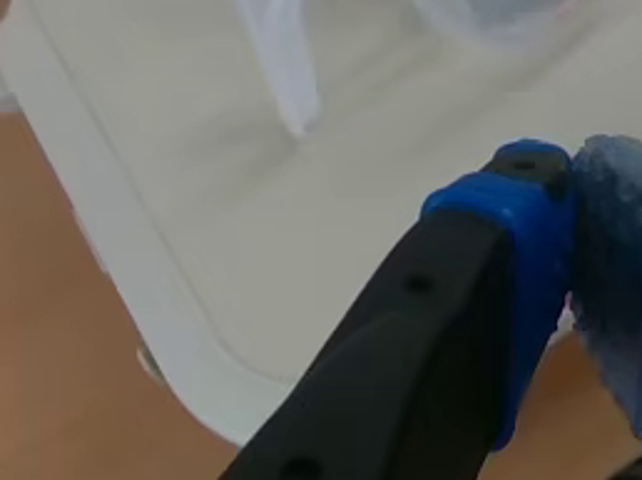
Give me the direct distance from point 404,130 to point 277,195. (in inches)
1.9 in
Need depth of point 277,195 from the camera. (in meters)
0.335 m
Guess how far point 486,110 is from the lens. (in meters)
0.323 m
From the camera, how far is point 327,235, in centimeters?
32.5 cm
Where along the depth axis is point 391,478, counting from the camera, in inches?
2.8 in
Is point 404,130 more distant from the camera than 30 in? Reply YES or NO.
NO
